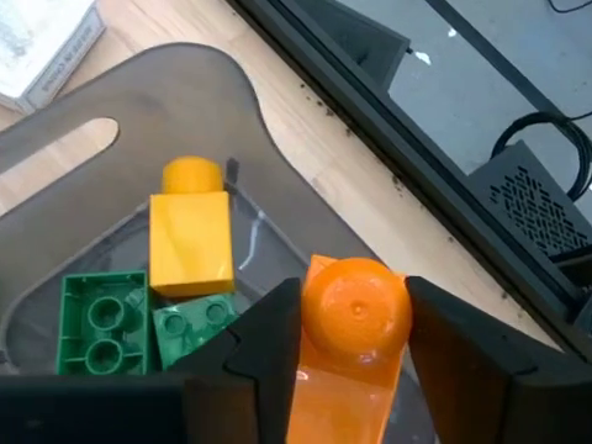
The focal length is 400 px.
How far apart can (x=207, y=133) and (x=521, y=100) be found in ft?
4.754

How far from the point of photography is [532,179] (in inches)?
22.23

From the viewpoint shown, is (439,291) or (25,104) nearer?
(439,291)

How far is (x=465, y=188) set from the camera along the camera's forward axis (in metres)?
0.199

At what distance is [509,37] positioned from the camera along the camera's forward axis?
1.422 m

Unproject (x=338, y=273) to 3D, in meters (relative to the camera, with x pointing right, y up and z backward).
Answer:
(0.010, -0.012, -0.093)

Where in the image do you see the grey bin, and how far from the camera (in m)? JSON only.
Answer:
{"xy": [181, 74], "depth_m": 0.219}

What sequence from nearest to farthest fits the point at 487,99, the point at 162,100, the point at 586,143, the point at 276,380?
the point at 276,380
the point at 162,100
the point at 586,143
the point at 487,99

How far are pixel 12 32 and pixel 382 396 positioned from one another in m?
0.224

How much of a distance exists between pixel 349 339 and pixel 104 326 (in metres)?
0.110

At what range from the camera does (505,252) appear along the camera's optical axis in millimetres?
193

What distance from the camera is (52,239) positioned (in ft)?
0.607

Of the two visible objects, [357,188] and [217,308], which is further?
[357,188]

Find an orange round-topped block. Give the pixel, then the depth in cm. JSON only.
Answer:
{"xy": [350, 313], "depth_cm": 9.0}

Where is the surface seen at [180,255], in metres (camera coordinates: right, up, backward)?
(-0.045, -0.013, -0.157)

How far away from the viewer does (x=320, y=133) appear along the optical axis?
0.220 meters

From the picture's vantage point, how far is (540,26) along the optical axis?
4.800 feet

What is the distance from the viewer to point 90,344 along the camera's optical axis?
6.05 inches

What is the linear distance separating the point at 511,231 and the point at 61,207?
0.219m
